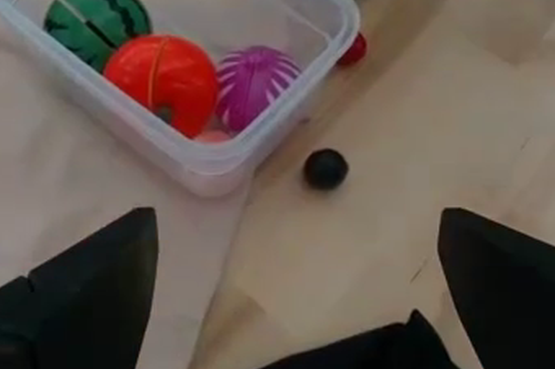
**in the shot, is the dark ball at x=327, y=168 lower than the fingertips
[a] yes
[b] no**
b

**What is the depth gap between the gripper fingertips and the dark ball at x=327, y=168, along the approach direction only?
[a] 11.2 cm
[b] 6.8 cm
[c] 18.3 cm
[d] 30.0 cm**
c

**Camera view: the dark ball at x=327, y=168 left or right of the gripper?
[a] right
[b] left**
a

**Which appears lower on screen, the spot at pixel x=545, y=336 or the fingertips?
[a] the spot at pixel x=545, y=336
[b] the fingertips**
a

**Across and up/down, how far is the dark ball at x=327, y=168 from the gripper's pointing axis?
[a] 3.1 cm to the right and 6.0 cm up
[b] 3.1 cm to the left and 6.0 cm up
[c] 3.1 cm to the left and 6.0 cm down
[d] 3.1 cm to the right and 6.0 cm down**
d

